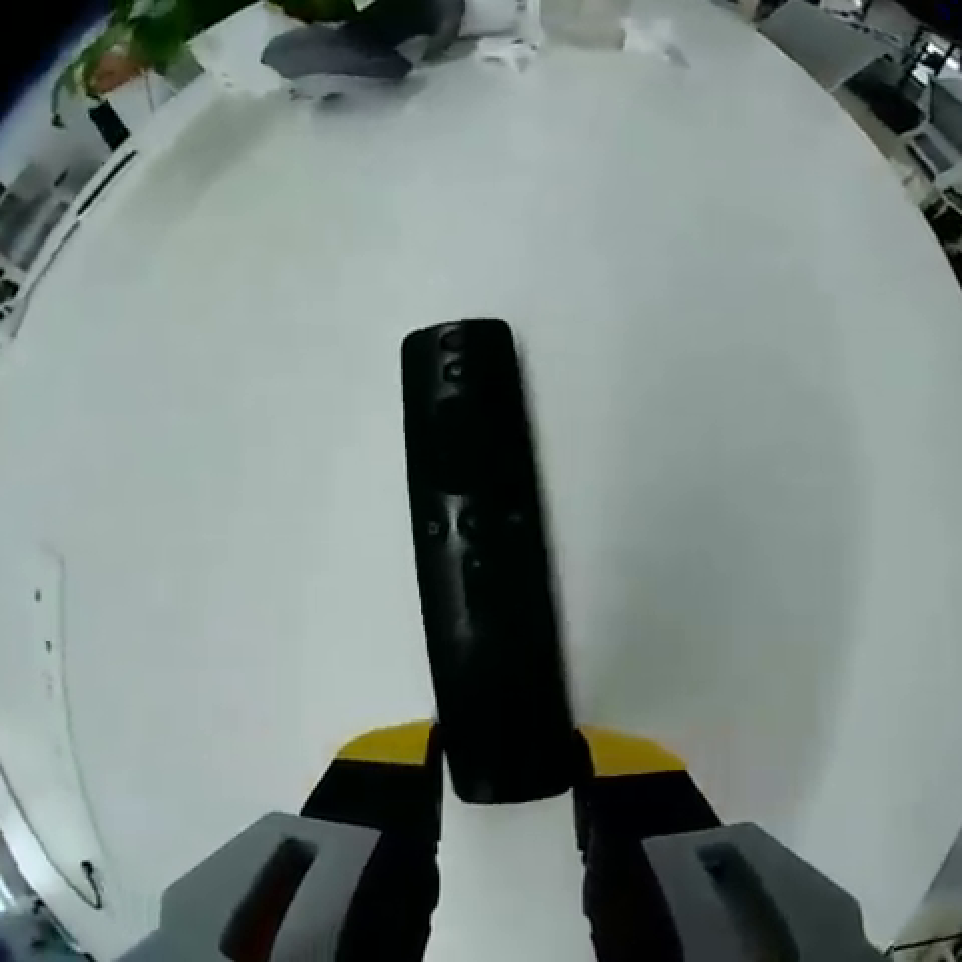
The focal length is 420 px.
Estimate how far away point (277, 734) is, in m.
0.12
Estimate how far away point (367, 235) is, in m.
0.15
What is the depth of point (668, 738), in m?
0.12
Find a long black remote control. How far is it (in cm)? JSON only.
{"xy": [500, 682], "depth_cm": 10.3}
